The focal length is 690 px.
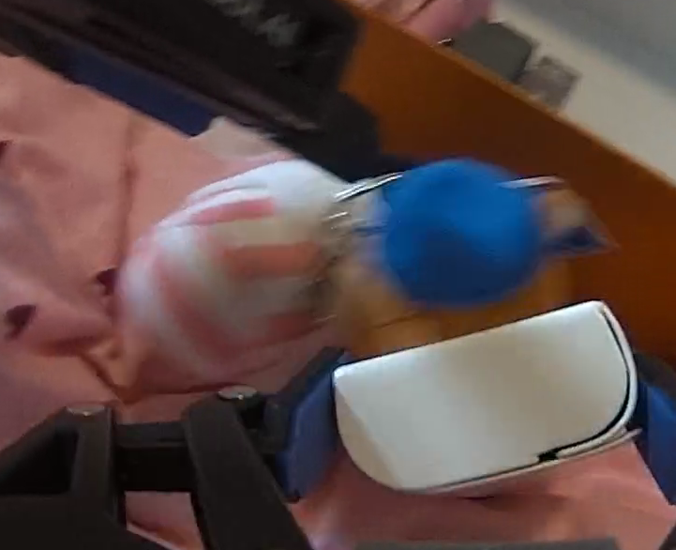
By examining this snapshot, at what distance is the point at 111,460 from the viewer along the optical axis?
83 millimetres

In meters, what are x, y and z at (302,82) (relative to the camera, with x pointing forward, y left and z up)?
(0.138, 0.008, 0.038)

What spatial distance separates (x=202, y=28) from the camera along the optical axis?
11.9 centimetres

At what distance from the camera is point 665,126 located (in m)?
0.394

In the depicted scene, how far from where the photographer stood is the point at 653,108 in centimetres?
40.2

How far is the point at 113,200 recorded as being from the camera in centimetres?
27.9

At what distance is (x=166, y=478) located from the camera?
0.093 metres

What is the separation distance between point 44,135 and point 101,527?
238 millimetres

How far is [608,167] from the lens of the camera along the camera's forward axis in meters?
0.260

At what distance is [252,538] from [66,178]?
0.235 meters

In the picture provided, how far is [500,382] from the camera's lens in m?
0.120

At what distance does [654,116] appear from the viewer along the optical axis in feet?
1.306

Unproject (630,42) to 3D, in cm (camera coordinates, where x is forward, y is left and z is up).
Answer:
(43.7, -19.7, 15.8)

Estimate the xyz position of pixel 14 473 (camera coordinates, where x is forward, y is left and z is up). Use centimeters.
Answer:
(8.0, 4.1, -2.5)
